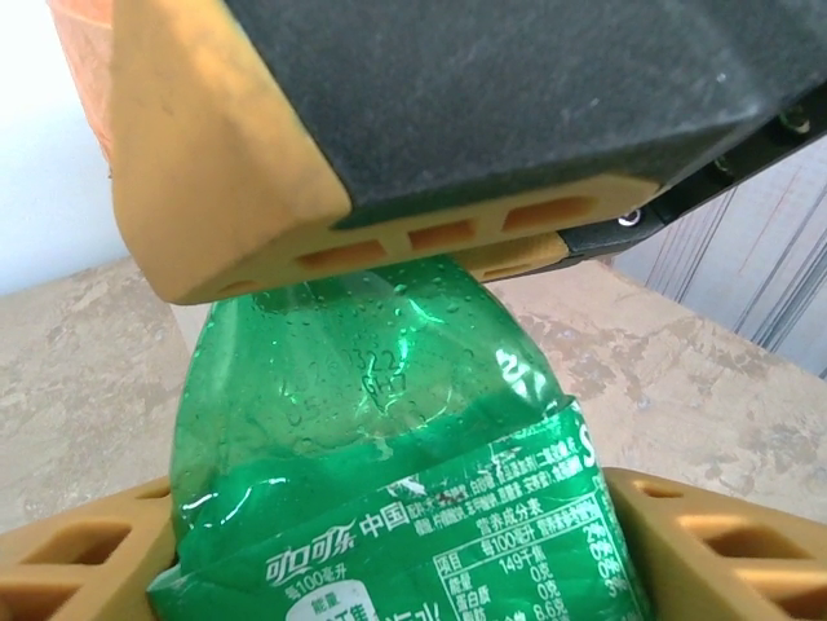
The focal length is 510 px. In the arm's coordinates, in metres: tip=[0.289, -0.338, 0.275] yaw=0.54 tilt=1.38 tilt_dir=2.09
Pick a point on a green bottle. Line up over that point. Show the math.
Green bottle: at (383, 456)
Where the gripper would land: (412, 491)
Gap right in the picture ≈ -0.007 m
Gap up in the picture ≈ -0.015 m, ignoring height (the point only appears above the landing spot because of the viewpoint)
Picture right, in the arm's axes = (cos(yaw), sin(yaw)) = (cos(0.54), sin(0.54)) = (0.858, 0.514)
Picture up, in the arm's axes = (-sin(yaw), cos(yaw)) = (-0.514, 0.858)
Move = gap right × picture right + gap up × picture up = -0.007 × (0.858, 0.514) + (-0.015) × (-0.514, 0.858) = (0.002, -0.016) m
Goal = tip + move = (0.289, -0.338) + (0.002, -0.016) = (0.291, -0.354) m
Distance to move = √(0.002² + (-0.016)²) = 0.016 m
Lined up already (within 0.02 m)? 0.016 < 0.02, so yes
